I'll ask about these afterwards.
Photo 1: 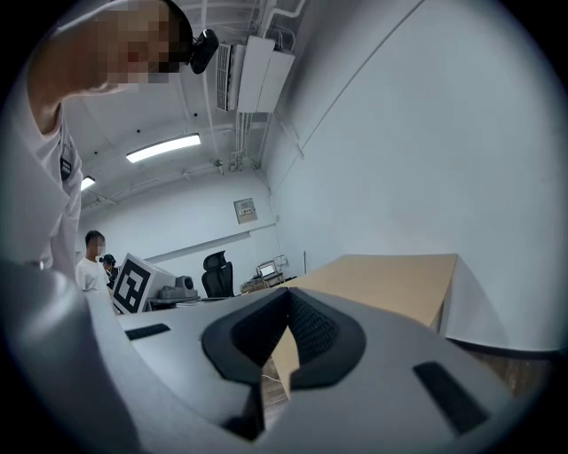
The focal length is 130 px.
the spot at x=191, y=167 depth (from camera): 2.35 meters
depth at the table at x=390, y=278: 0.58 meters
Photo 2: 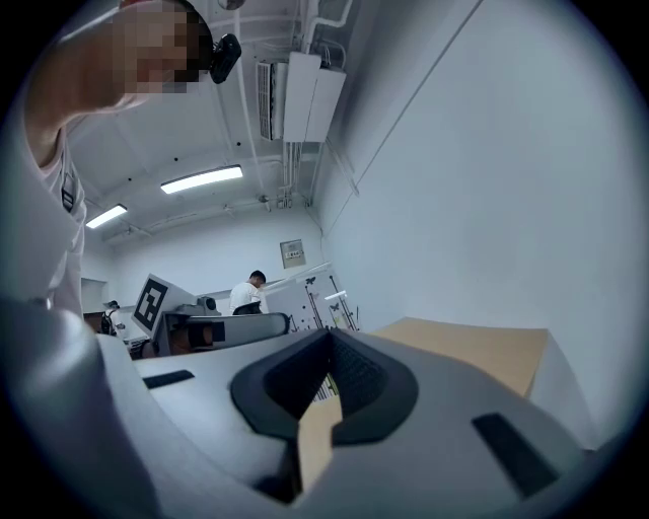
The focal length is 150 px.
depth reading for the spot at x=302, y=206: 3.19 meters
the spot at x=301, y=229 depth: 3.11 meters
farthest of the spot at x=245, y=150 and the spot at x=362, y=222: The spot at x=245, y=150
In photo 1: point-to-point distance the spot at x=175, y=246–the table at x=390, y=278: 3.50 meters
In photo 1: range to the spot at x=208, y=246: 2.68 meters
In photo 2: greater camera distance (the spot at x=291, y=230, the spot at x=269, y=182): The spot at x=291, y=230
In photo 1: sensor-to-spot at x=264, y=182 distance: 3.12 meters
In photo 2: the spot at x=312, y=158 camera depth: 2.13 meters
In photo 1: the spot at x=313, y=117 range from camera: 1.14 meters
